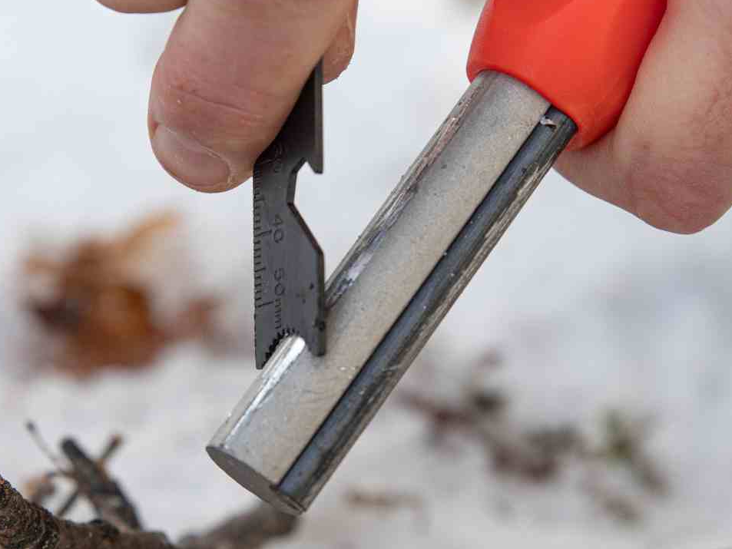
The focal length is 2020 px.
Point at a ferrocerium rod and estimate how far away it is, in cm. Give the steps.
Pixel: (391, 291)
Endpoints: (250, 491), (532, 92)
Size in the image = √((532 − 250)² + (491 − 92)²) = 489 px
Real size ≈ 6.8 cm
Depth = focal length × real size ÷ size in the image = 2020 × 6.8 ÷ 489 = 28.1 cm
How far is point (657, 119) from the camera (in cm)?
29.3
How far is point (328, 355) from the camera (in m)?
0.28
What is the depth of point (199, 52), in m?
0.27
